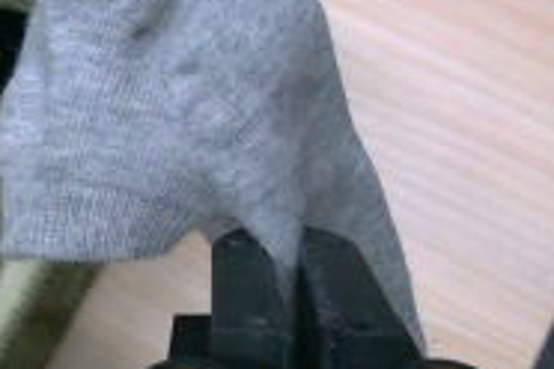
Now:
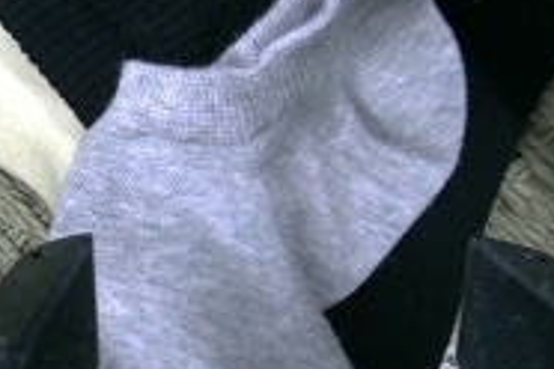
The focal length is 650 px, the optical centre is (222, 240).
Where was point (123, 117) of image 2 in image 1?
out of view
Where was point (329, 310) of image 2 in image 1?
out of view
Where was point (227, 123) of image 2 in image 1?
out of view
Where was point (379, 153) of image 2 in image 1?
out of view
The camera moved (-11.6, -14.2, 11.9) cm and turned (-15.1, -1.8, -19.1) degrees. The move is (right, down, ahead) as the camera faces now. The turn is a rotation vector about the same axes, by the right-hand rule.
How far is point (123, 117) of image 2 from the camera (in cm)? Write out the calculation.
Match in image 1: out of view, so can't triangulate
Depth by eye ~ 12.5 cm
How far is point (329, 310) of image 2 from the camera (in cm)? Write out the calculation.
Match in image 1: out of view, so can't triangulate
Depth by eye ~ 14.7 cm
